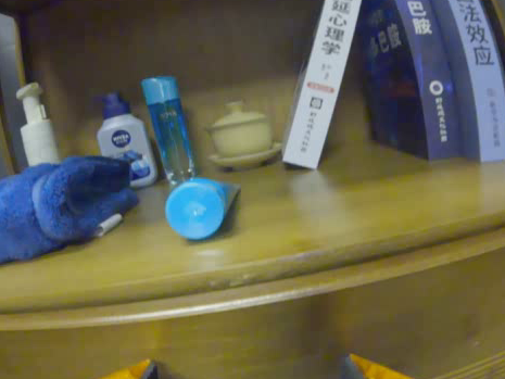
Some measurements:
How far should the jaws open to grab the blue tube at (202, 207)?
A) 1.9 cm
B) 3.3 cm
B) 3.3 cm
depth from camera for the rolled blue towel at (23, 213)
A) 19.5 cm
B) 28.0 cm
A) 19.5 cm
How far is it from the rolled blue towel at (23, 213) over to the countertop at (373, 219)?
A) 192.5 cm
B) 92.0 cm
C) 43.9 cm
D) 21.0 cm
D) 21.0 cm
